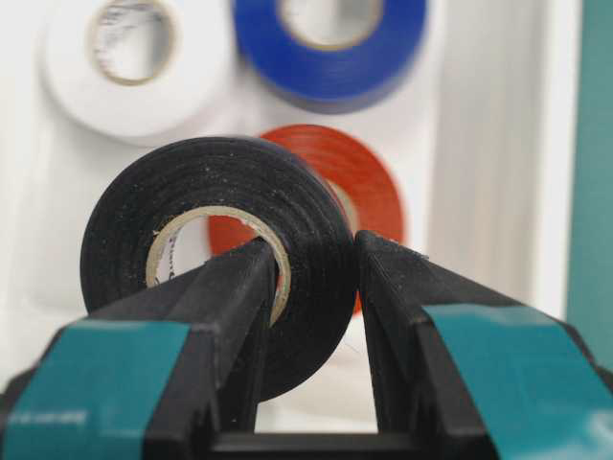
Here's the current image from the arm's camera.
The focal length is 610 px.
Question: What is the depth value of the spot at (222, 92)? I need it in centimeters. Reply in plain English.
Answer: The spot at (222, 92) sits 23.3 cm from the camera.

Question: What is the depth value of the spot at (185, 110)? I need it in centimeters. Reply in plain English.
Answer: The spot at (185, 110) sits 22.7 cm from the camera.

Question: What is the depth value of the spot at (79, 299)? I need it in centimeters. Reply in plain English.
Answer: The spot at (79, 299) sits 24.6 cm from the camera.

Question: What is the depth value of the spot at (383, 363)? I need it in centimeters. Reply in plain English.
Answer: The spot at (383, 363) sits 11.5 cm from the camera.

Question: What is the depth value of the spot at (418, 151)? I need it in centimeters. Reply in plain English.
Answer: The spot at (418, 151) sits 23.3 cm from the camera.

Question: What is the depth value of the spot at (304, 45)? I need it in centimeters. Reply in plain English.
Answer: The spot at (304, 45) sits 22.1 cm from the camera.

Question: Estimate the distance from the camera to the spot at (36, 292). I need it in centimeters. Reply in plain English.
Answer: From the lens, the spot at (36, 292) is about 24.9 cm away.

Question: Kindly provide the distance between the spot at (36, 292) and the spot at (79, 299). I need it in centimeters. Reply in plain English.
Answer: From the spot at (36, 292) to the spot at (79, 299) it is 1.9 cm.

